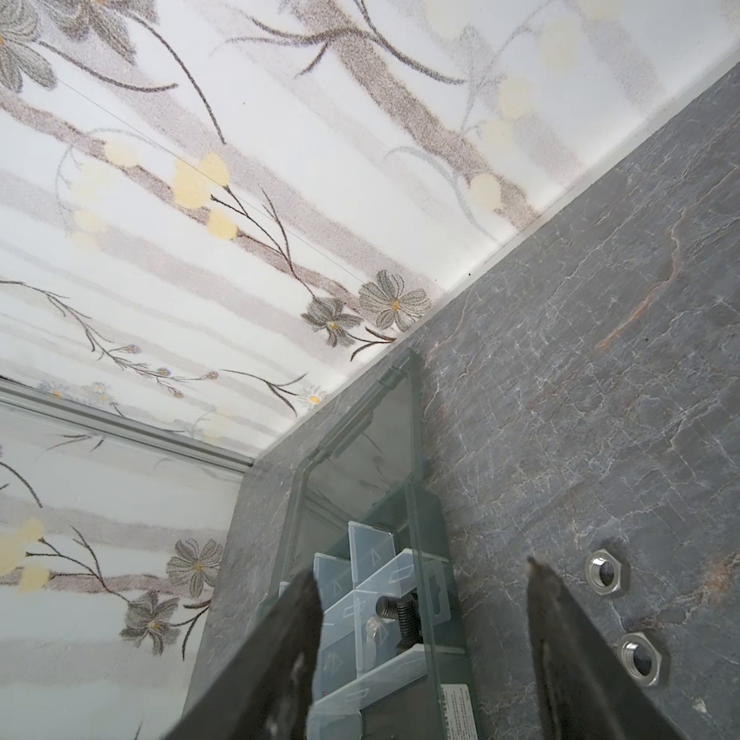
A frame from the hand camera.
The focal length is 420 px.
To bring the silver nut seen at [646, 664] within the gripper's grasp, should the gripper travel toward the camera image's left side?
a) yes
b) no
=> b
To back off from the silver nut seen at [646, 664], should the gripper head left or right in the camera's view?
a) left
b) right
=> a
